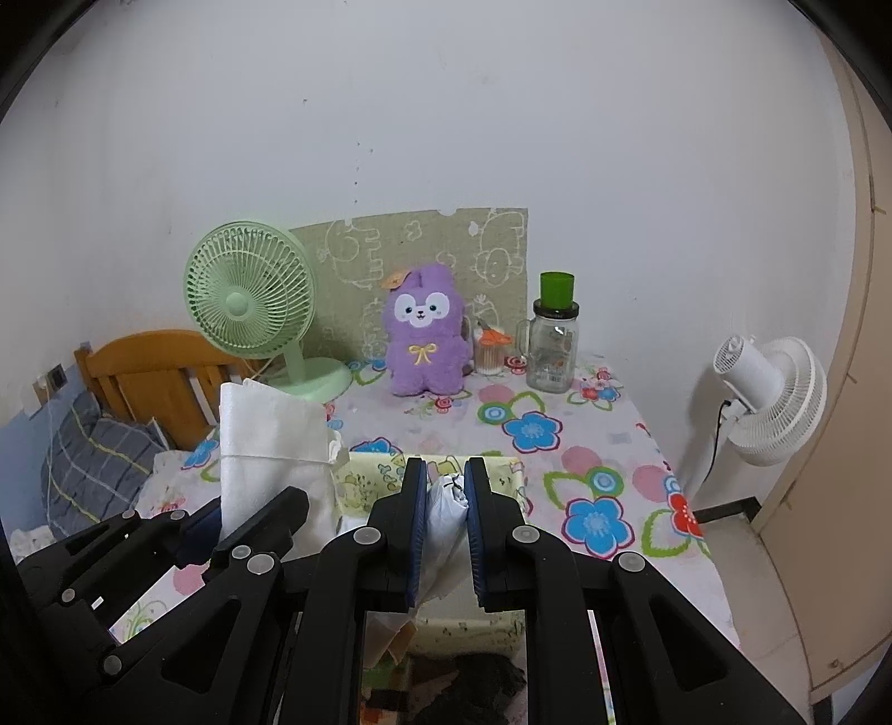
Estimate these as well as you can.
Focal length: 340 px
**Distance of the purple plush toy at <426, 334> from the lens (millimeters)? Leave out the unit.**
542

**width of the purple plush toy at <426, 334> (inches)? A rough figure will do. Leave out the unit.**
5

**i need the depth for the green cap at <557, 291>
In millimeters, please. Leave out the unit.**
473

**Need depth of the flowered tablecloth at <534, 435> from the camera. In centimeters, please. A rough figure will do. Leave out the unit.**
46

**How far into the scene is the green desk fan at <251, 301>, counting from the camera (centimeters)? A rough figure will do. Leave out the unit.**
41

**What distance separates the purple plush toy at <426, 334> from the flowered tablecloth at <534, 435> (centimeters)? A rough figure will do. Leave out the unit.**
23

